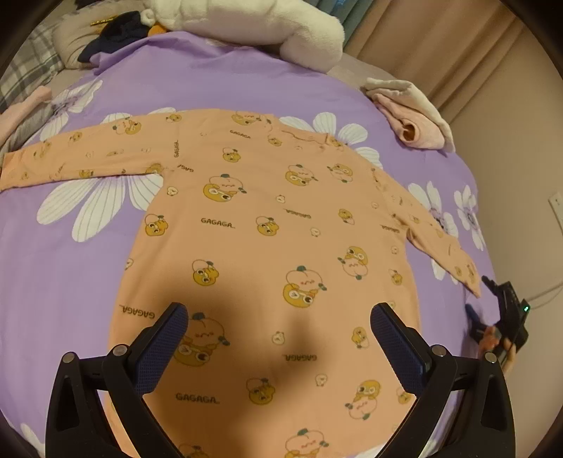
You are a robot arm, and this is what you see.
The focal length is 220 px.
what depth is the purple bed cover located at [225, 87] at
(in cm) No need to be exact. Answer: 34 centimetres
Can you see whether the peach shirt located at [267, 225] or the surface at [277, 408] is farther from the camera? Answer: the peach shirt located at [267, 225]
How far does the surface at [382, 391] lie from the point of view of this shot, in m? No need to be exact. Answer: 0.18 metres
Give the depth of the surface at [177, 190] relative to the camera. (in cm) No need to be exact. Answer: 21 centimetres
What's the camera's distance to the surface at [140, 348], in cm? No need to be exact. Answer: 6 centimetres
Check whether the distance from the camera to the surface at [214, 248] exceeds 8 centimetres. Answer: yes
